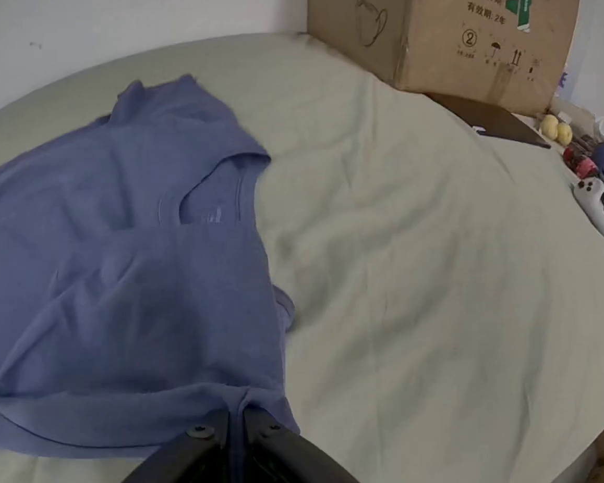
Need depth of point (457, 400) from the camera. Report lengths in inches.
6.8 in
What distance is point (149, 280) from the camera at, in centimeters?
19.2 cm
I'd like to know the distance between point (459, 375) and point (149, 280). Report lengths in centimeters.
23.7 cm
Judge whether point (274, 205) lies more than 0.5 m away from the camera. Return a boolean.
false
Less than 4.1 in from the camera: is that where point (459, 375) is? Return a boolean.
false
